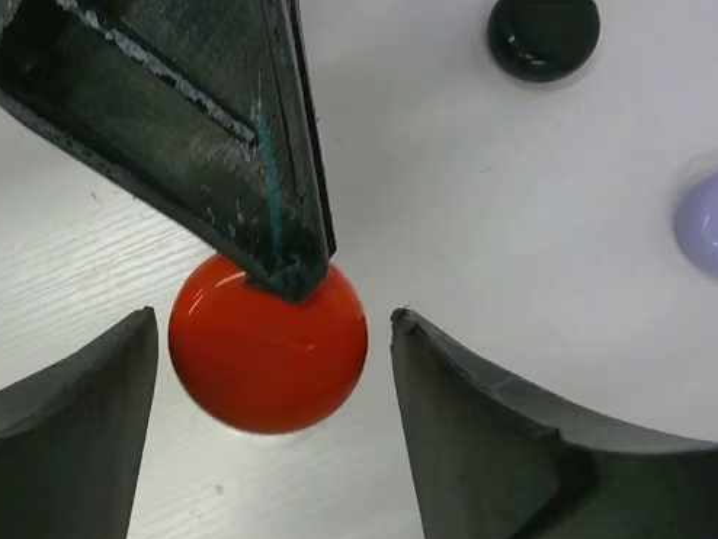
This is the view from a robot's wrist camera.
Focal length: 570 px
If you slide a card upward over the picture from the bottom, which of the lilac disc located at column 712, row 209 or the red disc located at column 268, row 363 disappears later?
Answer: the lilac disc
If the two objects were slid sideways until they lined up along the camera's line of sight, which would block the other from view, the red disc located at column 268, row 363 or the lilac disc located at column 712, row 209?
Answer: the red disc
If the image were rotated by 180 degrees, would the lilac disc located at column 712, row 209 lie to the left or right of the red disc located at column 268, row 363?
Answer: left
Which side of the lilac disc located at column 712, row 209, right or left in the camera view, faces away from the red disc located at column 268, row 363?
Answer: right
